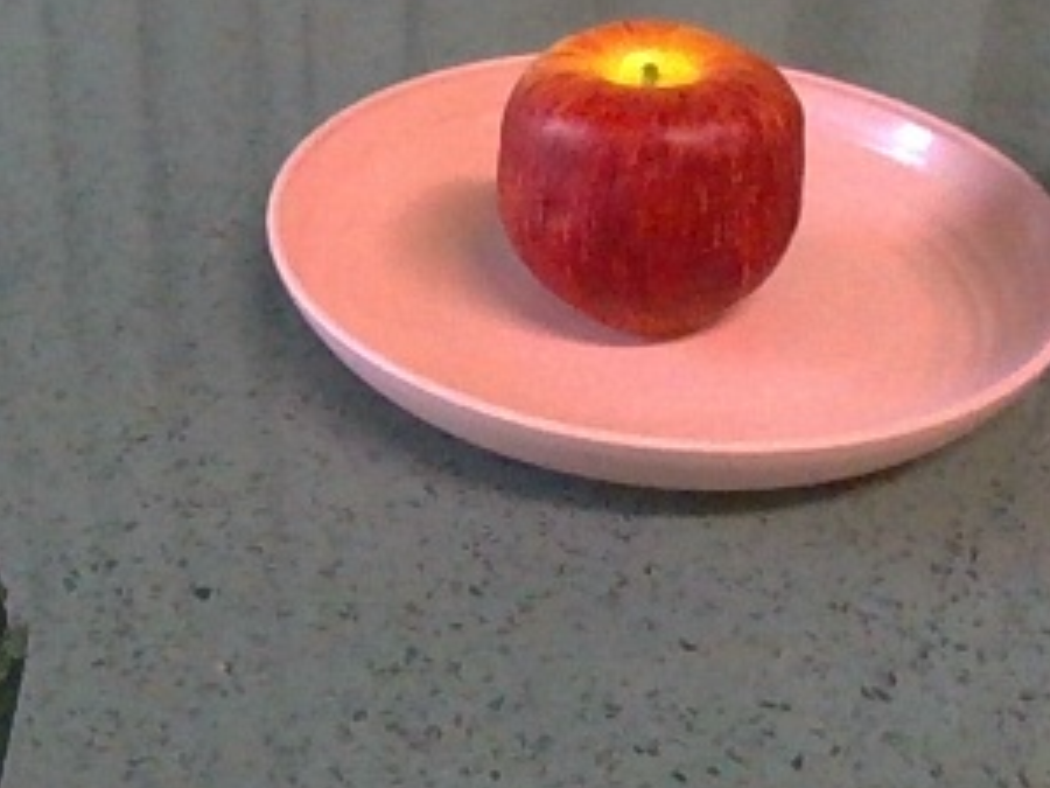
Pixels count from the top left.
[request] how far is it the plate at <925, 292> to the apple at <656, 134>
I need it in centimeters. No need to be exact. Tell me briefly.
[reply] Around 10 centimetres, point to point.
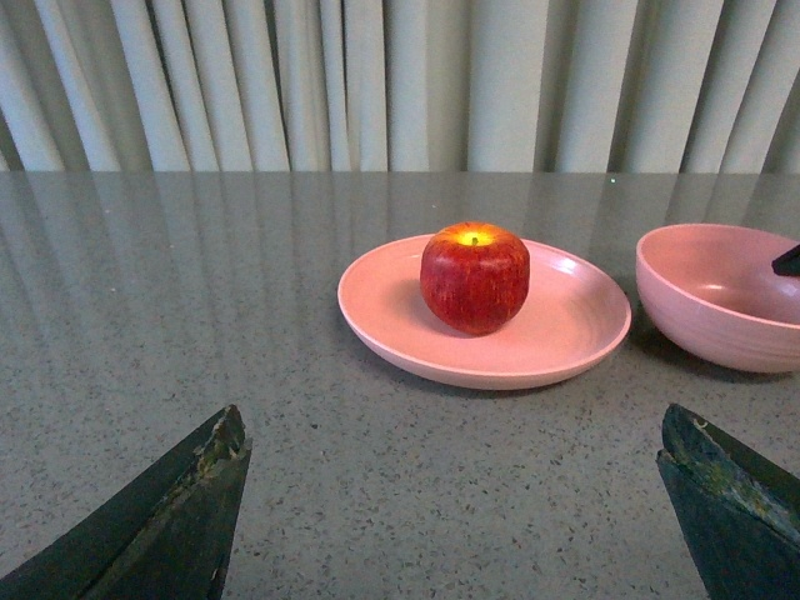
[request] how far is it the apple at <476, 263> to the plate at <573, 319>
I need it in centimeters. No need to be exact. Tell me briefly.
[reply] Around 10 centimetres, point to point.
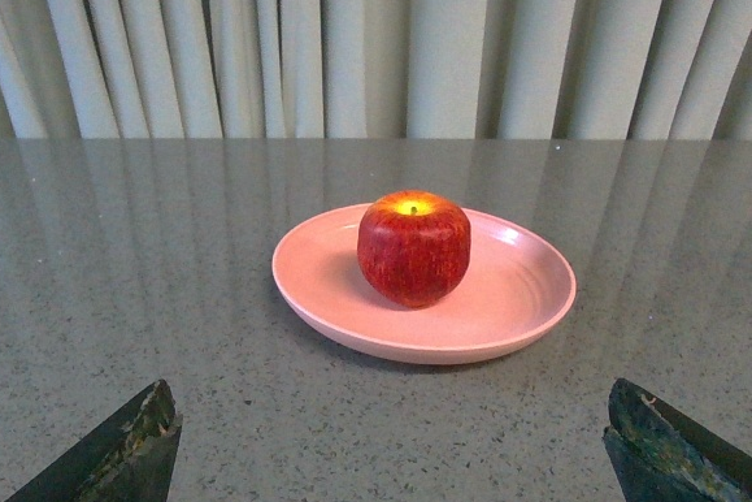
[request] how far is it the apple at <416, 232> to the plate at <516, 290>
I need it in centimeters. No need to be exact. Tell me briefly.
[reply] Around 10 centimetres, point to point.
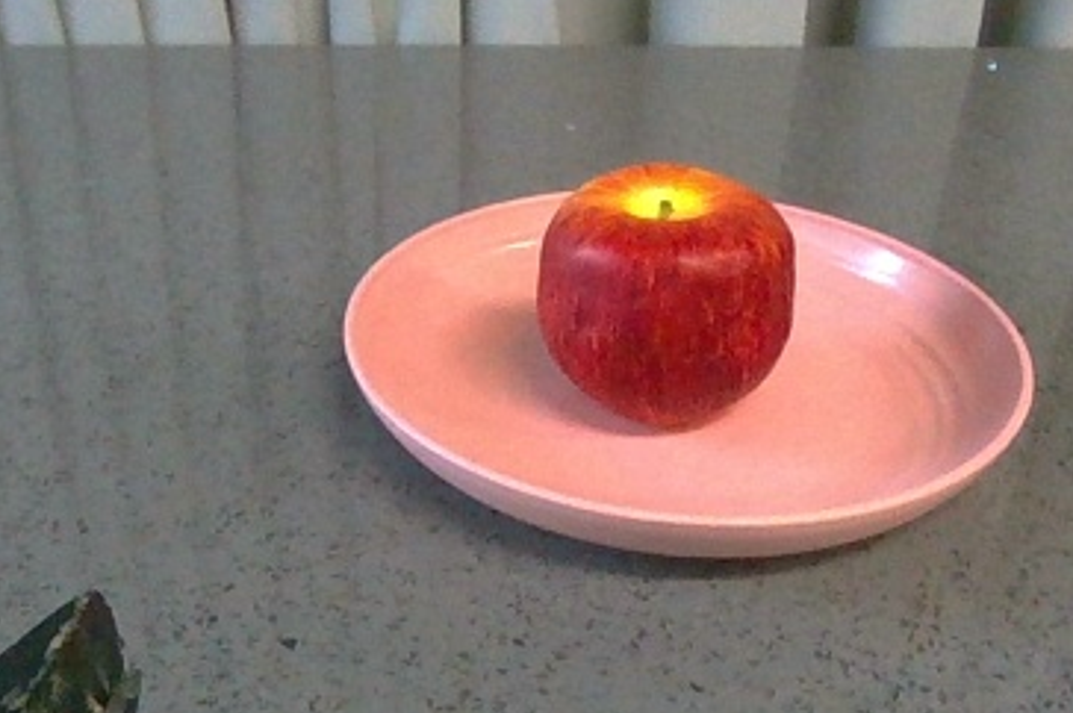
[request] how far is it the plate at <897, 390> to the apple at <670, 257>
I need it in centimeters. No need to be exact. Tell me briefly.
[reply] Around 10 centimetres, point to point.
